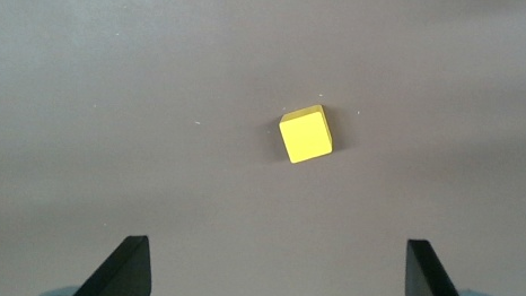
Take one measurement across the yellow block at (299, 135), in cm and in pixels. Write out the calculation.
Real span ≈ 5.2 cm
Endpoints: (283, 140), (327, 127)
Apparent span = sqrt((327 - 283)^2 + (140 - 127)^2) = 46 px
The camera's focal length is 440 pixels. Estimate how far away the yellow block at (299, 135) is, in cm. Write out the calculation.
Distance from the camera = focal length * real span / apparent span = 440 * 5.2 / 46 = 49.7 cm
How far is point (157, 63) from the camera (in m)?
0.534
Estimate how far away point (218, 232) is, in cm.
56.5
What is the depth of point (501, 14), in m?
0.511
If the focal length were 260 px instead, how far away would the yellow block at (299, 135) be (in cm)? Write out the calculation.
Distance from the camera = focal length * real span / apparent span = 260 * 5.2 / 46 = 29.4 cm
